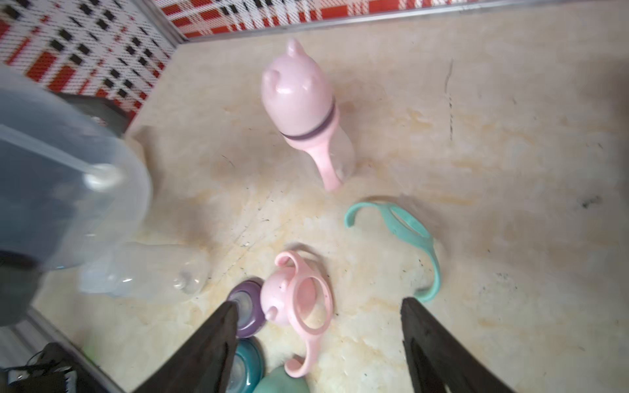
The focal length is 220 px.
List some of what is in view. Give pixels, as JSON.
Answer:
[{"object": "pink ring", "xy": [311, 354]}, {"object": "teal ring", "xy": [436, 269]}]

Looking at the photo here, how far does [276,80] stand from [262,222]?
0.228m

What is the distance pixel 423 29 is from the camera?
1.343 ft

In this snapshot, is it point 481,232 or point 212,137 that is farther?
point 212,137

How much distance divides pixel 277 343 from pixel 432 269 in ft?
0.716

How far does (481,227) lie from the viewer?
0.269 m

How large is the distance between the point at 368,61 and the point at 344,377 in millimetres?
472

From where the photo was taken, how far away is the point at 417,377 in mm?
82

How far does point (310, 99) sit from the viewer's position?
0.200m

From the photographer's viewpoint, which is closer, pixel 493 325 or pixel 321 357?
pixel 493 325

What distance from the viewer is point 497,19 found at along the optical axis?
371 millimetres

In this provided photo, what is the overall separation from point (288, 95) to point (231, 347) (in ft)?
0.574

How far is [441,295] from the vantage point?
257mm

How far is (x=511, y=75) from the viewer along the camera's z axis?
0.328 m

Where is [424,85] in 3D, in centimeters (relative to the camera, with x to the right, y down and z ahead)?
(17.9, -16.7, 36.5)

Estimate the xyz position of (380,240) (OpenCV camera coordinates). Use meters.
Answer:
(0.087, 0.059, 0.299)

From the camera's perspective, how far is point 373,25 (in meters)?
0.455
